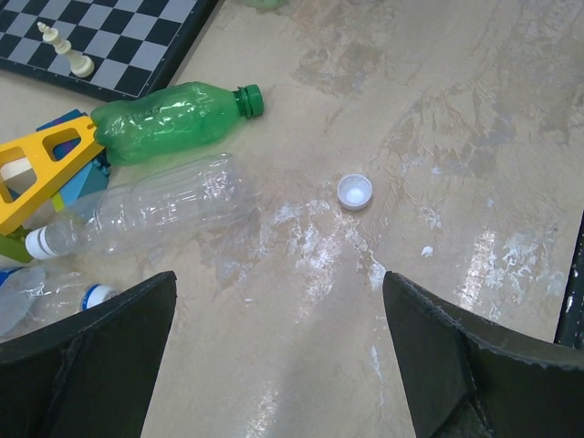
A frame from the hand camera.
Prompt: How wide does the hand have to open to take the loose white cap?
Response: 3.2 centimetres.

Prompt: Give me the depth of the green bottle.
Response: 33.2 centimetres.

